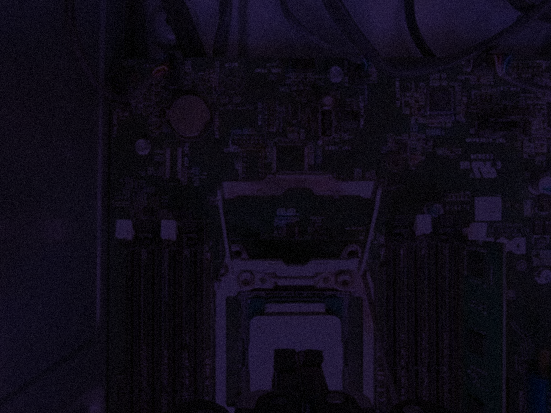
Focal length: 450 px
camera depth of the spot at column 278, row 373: 0.141m
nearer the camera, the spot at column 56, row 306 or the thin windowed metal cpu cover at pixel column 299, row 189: the spot at column 56, row 306
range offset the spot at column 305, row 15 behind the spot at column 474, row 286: 0.034m
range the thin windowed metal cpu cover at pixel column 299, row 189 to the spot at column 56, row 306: 0.116m
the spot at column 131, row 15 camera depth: 0.233m
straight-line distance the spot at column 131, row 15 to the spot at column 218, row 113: 0.075m
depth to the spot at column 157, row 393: 0.214m
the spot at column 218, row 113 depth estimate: 0.218m
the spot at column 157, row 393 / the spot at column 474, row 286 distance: 0.155m
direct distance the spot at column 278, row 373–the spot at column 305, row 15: 0.179m
